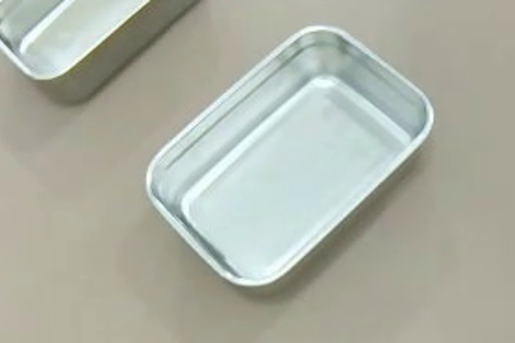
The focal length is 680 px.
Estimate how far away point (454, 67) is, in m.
0.524
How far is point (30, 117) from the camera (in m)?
0.549
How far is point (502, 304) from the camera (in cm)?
45.3
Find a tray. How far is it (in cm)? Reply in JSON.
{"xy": [304, 138], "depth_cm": 51.3}
